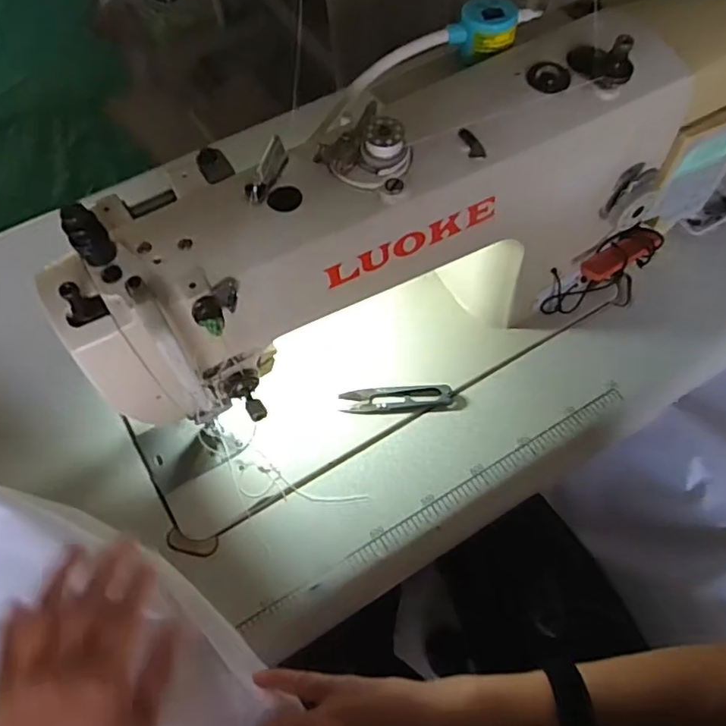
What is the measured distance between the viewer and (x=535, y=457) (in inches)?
19.96

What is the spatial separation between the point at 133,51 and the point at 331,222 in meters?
2.231

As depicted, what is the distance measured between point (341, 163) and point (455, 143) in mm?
75

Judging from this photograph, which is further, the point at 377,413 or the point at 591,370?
the point at 591,370

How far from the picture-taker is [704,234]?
2.013 ft

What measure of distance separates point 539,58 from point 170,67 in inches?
72.52

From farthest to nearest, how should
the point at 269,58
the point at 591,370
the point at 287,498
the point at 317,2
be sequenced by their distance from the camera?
the point at 269,58, the point at 317,2, the point at 591,370, the point at 287,498

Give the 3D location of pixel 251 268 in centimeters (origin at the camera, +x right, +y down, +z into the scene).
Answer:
(-6.3, -5.3, 34.8)

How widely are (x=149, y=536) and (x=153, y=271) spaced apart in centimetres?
25.0

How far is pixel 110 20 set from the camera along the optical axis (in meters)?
2.226

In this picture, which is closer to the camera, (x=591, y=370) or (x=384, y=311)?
(x=384, y=311)

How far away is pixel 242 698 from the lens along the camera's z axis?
425mm

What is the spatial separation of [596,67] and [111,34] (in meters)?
2.315

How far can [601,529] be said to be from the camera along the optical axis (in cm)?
71.3

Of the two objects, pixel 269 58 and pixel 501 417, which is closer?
pixel 501 417

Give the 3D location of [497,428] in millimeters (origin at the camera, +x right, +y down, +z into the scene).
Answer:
(122, 60, 526)

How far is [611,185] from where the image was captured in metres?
0.465

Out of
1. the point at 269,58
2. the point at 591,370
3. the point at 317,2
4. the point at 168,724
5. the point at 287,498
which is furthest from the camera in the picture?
the point at 269,58

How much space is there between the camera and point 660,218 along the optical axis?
0.548 m

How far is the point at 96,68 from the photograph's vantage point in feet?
6.848

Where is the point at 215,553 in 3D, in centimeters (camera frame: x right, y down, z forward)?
(-12.1, 15.8, 48.3)

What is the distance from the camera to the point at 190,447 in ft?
1.730
